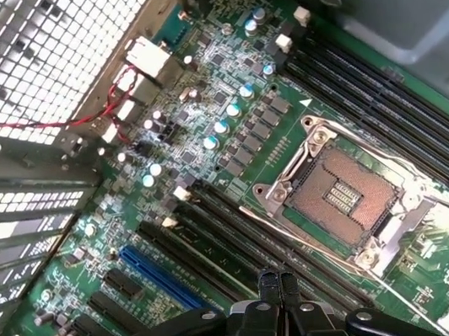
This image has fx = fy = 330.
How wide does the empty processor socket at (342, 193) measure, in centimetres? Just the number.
5.8

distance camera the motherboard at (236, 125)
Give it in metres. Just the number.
0.225

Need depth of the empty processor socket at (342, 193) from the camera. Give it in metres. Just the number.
0.217

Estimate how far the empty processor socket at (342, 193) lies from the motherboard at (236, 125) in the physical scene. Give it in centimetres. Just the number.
8.3

